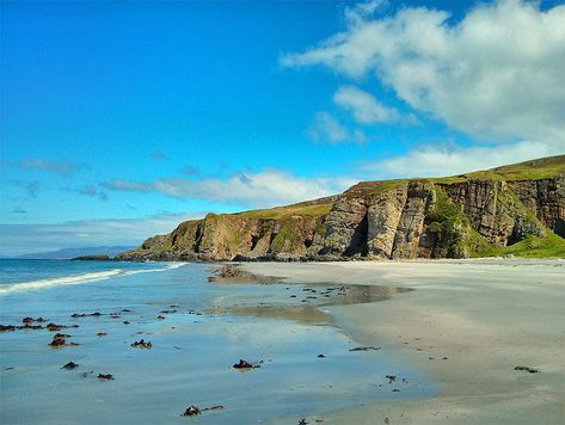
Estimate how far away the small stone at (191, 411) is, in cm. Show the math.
Opposite edges: (182, 414), (201, 412)
Real size ≈ 24.4 cm
Size in the image = sqrt((201 - 182)^2 + (414 - 412)^2) = 19 px
Focal length ≈ 500 px
Depth = focal length * real size / size in the image = 500 * 24.4 / 19 = 642.1 cm
